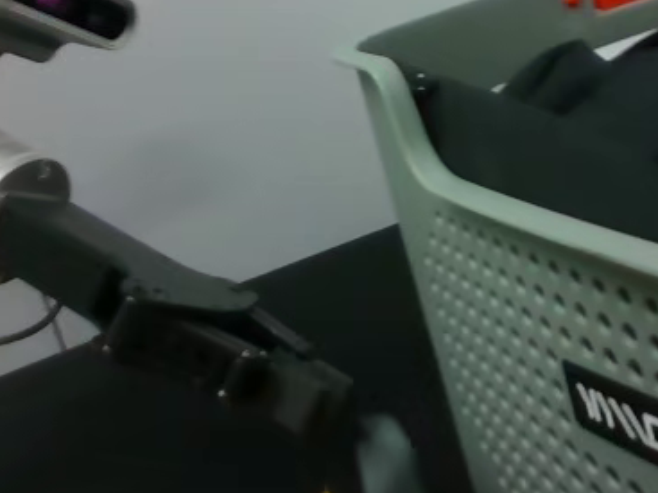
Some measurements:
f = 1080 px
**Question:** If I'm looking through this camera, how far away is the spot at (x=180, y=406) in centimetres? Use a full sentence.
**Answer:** In camera coordinates, the spot at (x=180, y=406) has a depth of 60.4 centimeters.

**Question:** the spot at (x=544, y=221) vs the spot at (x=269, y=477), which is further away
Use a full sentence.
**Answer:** Given the spot at (x=544, y=221) and the spot at (x=269, y=477), the farther one from the lens is the spot at (x=269, y=477).

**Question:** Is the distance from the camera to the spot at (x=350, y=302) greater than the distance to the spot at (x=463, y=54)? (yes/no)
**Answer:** Yes

